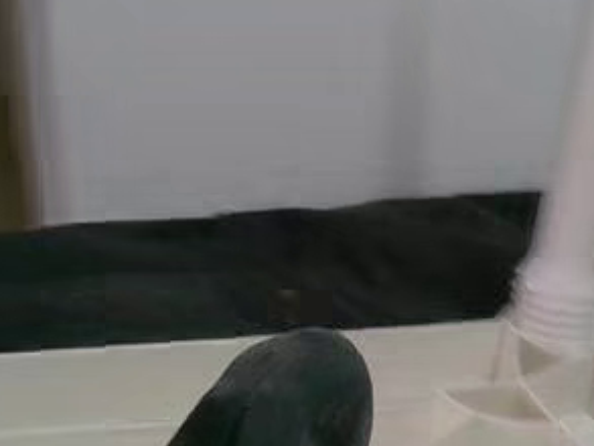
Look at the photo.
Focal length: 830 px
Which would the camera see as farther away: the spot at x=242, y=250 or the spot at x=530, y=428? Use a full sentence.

Comparing the spot at x=530, y=428 and the spot at x=242, y=250, the more distant object is the spot at x=242, y=250.

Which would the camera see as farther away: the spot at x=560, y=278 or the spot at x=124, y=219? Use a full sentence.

Comparing the spot at x=124, y=219 and the spot at x=560, y=278, the more distant object is the spot at x=124, y=219.

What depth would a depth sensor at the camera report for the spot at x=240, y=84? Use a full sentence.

Measured from the camera, the spot at x=240, y=84 is 0.508 m away.

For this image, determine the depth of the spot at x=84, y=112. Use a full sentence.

The camera is separated from the spot at x=84, y=112 by 0.501 m.

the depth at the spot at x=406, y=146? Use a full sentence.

From the lens, the spot at x=406, y=146 is about 0.548 m away.

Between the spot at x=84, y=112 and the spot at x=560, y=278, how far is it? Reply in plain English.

Straight-line distance, the spot at x=560, y=278 to the spot at x=84, y=112: 0.291 m.

